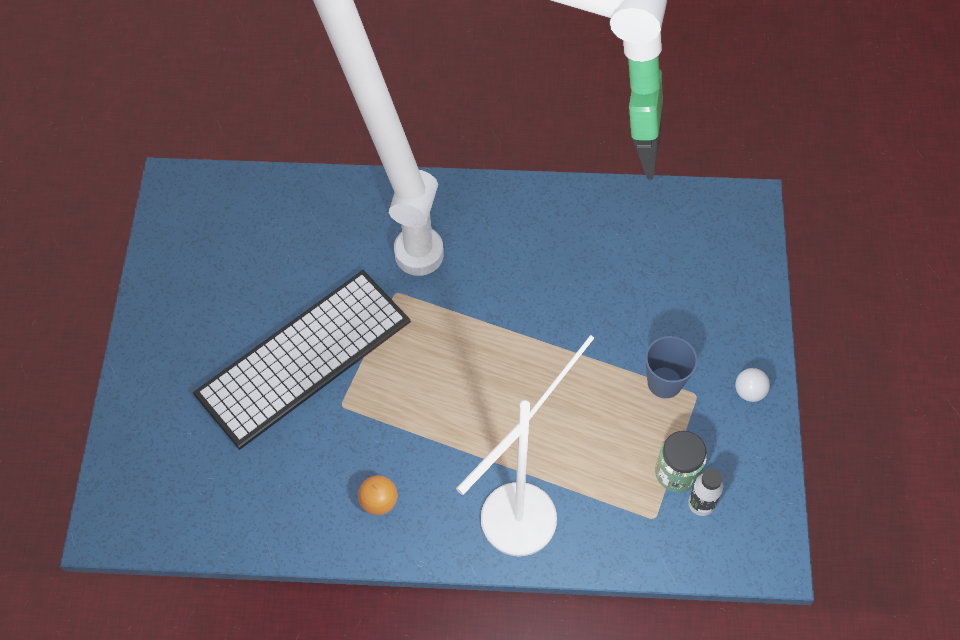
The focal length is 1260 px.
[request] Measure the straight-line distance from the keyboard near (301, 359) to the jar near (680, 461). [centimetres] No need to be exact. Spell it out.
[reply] Sixty-five centimetres
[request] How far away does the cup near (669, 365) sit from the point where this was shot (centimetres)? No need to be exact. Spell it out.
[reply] Two hundred eight centimetres
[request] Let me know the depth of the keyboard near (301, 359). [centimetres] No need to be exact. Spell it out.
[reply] Two hundred nine centimetres
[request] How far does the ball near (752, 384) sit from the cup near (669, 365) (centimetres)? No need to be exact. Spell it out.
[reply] Fourteen centimetres
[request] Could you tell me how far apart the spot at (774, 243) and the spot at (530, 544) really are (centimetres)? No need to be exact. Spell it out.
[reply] Seventy-one centimetres
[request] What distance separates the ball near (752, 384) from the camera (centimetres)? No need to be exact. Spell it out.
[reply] Two hundred two centimetres
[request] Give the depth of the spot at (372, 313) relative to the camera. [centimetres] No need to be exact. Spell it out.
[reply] Two hundred thirteen centimetres
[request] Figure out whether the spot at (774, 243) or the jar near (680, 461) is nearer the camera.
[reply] The jar near (680, 461)
